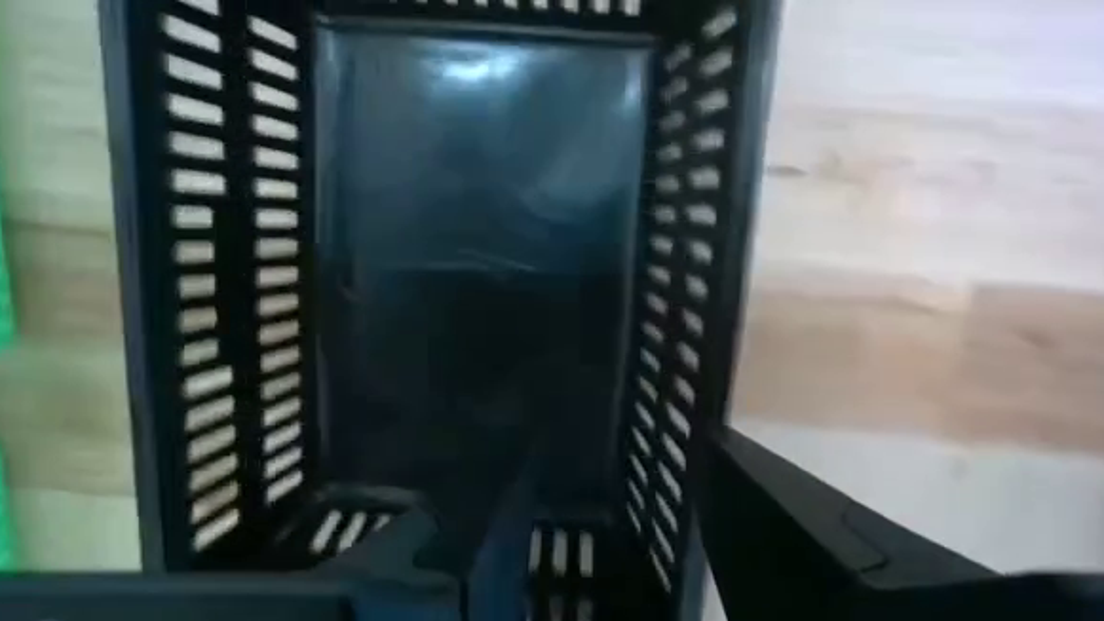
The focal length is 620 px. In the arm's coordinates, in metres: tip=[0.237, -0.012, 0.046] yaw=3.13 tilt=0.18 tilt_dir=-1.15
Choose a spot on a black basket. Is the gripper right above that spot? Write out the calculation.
Black basket: at (437, 179)
Spot straight below the gripper: (614, 371)
Error right in the picture ≈ -0.046 m
Error up in the picture ≈ 0.050 m
Picture right, in the arm's axes = (cos(yaw), sin(yaw)) = (cos(3.13), sin(3.13)) = (-1.000, 0.012)
Picture up, in the arm's axes = (-sin(yaw), cos(yaw)) = (-0.012, -1.000)
Move = error right * picture right + error up * picture up = -0.046 * (-1.000, 0.012) + 0.050 * (-0.012, -1.000) = (0.045, -0.051) m
New position = tip + move = (0.237, -0.012) + (0.045, -0.051) = (0.282, -0.063) m
Length of the move = sqrt(0.045^2 + (-0.051)^2) = 0.068 m
Lined up (within 0.02 m)? 0.068 >= 0.02, so no
